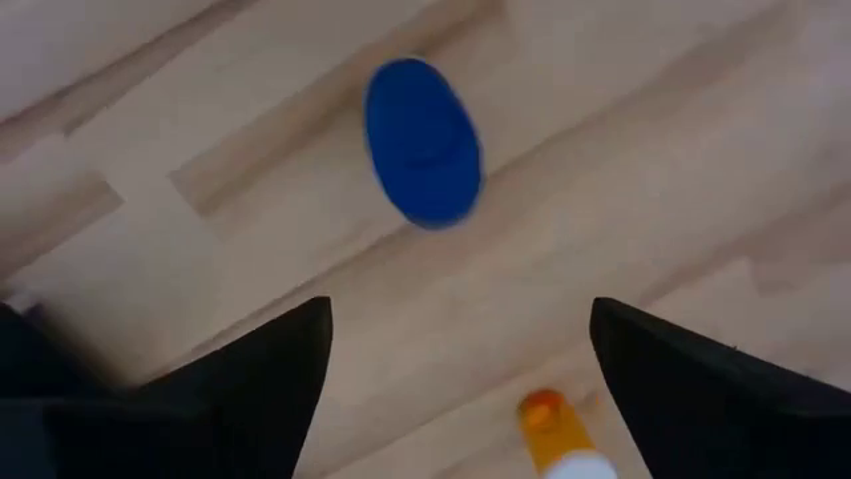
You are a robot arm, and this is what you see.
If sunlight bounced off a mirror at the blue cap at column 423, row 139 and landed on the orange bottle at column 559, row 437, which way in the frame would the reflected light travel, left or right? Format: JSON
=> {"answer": "right"}
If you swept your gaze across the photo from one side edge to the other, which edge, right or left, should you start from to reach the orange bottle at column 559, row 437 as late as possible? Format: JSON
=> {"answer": "left"}
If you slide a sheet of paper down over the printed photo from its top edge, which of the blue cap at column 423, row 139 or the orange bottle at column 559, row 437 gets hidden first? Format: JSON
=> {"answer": "the blue cap"}
